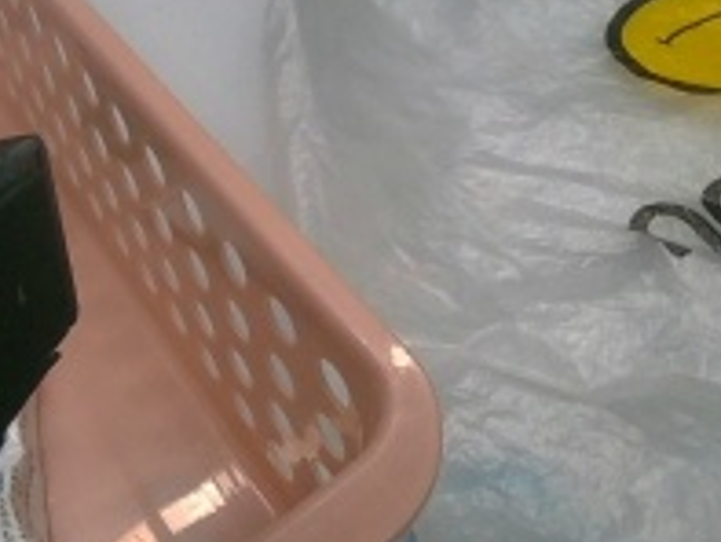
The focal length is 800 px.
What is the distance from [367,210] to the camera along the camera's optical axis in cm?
24.5

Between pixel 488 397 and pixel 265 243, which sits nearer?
pixel 265 243

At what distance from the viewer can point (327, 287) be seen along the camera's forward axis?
12.1cm

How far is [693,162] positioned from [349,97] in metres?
0.121

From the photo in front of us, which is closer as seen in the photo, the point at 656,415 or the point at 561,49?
the point at 656,415

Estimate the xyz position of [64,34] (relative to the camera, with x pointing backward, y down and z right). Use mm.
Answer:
(-171, -51, -63)

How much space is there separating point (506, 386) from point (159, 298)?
0.090 meters

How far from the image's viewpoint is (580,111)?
275 mm

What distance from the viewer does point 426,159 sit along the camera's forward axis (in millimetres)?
259

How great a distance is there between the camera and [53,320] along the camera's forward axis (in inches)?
3.19

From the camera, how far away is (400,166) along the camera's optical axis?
0.256 meters

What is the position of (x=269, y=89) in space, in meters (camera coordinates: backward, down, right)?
(-0.280, -0.064, -0.032)

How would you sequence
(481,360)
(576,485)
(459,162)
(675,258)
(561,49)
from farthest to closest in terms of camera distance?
(561,49) → (459,162) → (675,258) → (481,360) → (576,485)

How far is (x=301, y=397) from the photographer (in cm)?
14.1

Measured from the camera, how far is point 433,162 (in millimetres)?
258

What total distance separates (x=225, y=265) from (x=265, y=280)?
0.055 feet

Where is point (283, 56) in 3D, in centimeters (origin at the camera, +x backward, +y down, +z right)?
(-29.1, -7.9, -2.8)

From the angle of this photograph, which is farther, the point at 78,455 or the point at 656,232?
the point at 656,232

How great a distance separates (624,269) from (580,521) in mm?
80

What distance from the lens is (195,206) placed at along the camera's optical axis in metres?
0.148

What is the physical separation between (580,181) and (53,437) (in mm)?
170

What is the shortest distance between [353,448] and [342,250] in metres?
0.111

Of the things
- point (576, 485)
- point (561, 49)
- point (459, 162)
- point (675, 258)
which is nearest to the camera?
point (576, 485)
